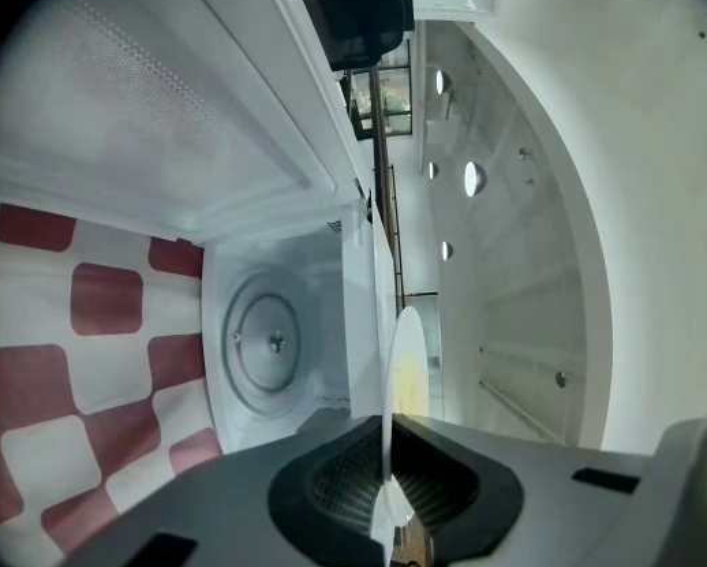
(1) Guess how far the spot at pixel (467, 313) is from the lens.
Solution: Maybe 5.34 meters.
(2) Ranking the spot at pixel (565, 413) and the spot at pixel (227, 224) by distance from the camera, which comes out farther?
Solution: the spot at pixel (565, 413)
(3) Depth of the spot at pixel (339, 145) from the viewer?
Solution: The spot at pixel (339, 145) sits about 0.12 meters away.
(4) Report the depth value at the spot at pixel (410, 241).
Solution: I'd estimate 6.27 meters.
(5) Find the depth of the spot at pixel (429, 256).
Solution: That's 6.05 meters.
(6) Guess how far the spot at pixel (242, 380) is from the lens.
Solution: Its depth is about 0.27 meters.
